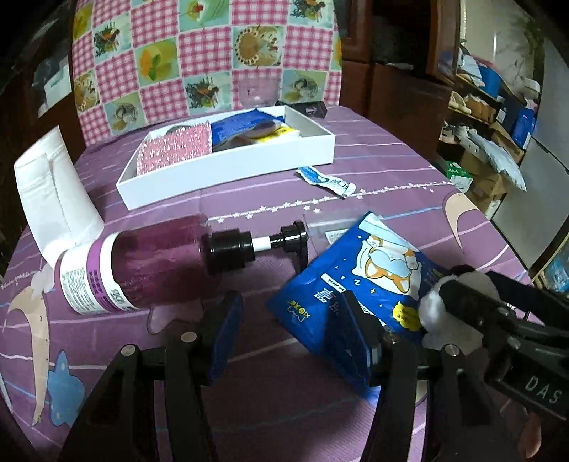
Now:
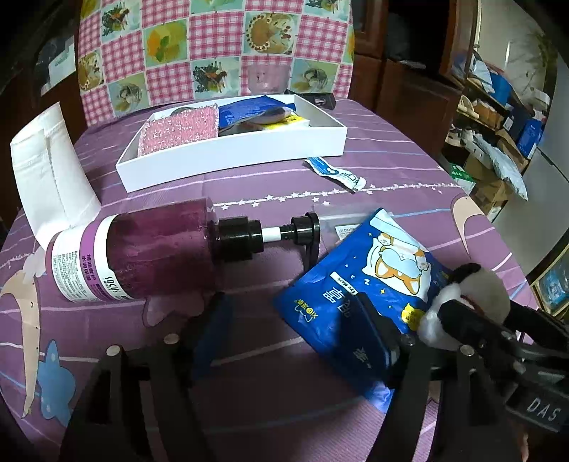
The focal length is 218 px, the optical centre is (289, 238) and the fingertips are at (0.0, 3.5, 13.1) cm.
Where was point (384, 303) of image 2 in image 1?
[375, 302]
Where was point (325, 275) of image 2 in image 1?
[316, 277]
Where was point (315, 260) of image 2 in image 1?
[305, 264]
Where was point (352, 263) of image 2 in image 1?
[342, 265]
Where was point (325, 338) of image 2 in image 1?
[318, 337]
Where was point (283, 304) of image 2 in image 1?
[276, 306]
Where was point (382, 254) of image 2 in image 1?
[372, 256]
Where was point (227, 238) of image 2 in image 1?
[220, 250]
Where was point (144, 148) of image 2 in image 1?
[143, 167]
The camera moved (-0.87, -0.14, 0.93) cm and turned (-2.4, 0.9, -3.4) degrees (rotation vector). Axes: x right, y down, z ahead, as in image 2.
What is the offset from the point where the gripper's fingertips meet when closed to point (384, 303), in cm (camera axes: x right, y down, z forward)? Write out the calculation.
In image 1: (375, 302)
Lens distortion: too large to triangulate
Estimated depth ≈ 12.6 cm
Right of the camera ≈ 6.1 cm
Down from the camera ≈ 4.1 cm
From the fingertips = (right, down, depth) - fingertips = (6.1, 4.1, 12.6) - (0.0, 3.5, 13.1) = (6.1, 0.6, -0.5) cm
If I closed now, would that point be between the fingertips? no
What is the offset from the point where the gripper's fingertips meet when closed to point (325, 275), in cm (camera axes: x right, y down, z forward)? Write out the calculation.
In image 1: (316, 277)
Lens distortion: small
Without the rotation = (316, 277) rotated by (2.4, -0.9, 3.4) degrees = (310, 269)
Disparity in x = 310 - 325 = -15 px
Pixels from centre = 310 - 289 = 21 px
Depth = (focal length · move right - pixels from centre · move ahead) / disparity = (218 · (-0.87) - 21 · 0.93) / (-15) = (-189.66 - 19.53) / (-15) = -209.19 / (-15) = 13.9 cm
Right of the camera = (x - centre x) · depth / focal length = (325 - 289) · 13.9 / 218 = 2.3 cm
Down from the camera = (y - centre y) · depth / focal length = (275 - 238) · 13.9 / 218 = 2.4 cm
From the fingertips = (right, down, depth) - fingertips = (2.3, 2.4, 13.9) - (0.0, 3.5, 13.1) = (2.3, -1.1, 0.8) cm
If I closed now, would that point be between the fingertips? maybe
